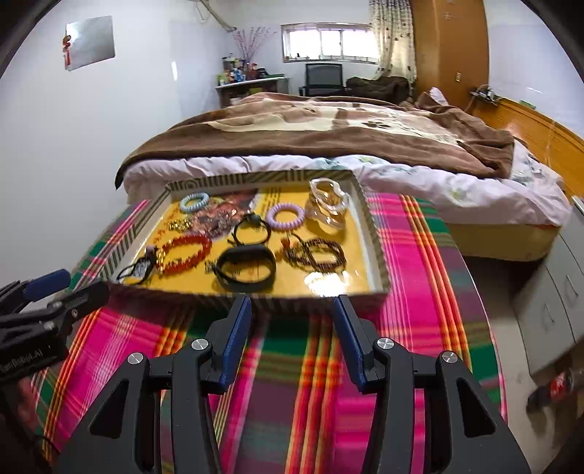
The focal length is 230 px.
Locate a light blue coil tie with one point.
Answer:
(194, 202)

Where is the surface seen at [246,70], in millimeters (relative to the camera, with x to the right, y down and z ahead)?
(-525, -2083, 2058)

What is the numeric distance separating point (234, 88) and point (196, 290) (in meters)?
2.712

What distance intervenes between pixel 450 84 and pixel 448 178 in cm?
161.7

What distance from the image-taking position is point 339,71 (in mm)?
1932

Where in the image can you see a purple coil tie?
[285, 216]

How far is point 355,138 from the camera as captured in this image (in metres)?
0.716

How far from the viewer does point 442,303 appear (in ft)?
0.618

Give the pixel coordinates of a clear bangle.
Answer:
[327, 204]

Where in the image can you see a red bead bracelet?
(184, 253)

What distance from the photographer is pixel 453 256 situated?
232 mm

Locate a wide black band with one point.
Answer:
[246, 273]

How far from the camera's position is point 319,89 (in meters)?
2.103

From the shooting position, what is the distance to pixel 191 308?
0.210m

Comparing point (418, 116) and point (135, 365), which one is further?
point (418, 116)

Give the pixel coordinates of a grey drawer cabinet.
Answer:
(555, 303)

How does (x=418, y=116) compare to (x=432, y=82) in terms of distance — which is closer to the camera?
(x=418, y=116)

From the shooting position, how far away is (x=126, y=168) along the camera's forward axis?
26.28 inches

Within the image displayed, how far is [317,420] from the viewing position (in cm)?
12.8

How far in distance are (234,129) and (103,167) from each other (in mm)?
982

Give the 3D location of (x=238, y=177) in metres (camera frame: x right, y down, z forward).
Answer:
(-0.087, -0.112, 0.355)

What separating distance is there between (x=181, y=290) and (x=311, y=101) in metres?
1.739

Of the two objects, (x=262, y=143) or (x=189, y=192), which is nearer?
(x=189, y=192)
